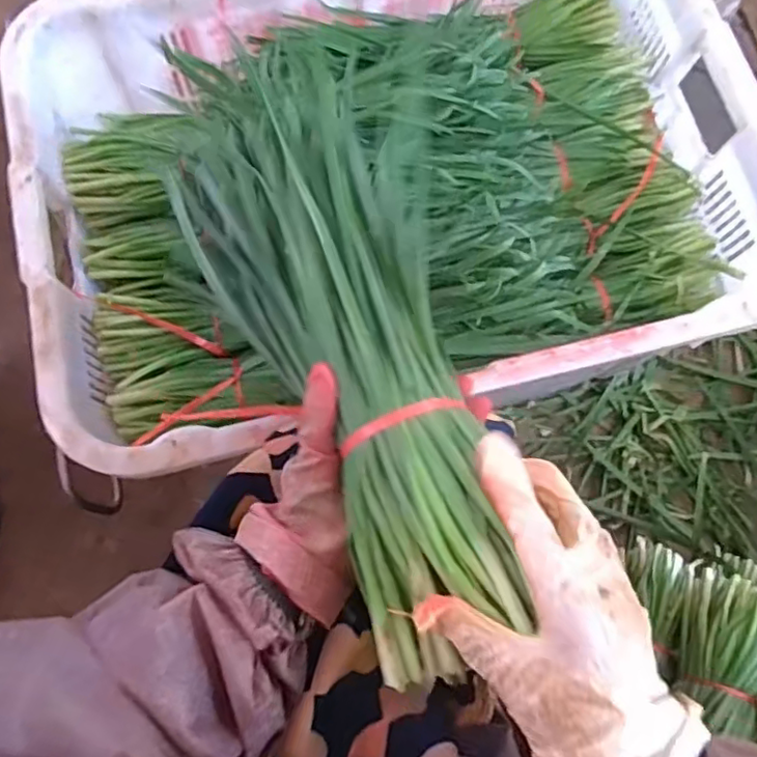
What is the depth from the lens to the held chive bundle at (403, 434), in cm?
38.1
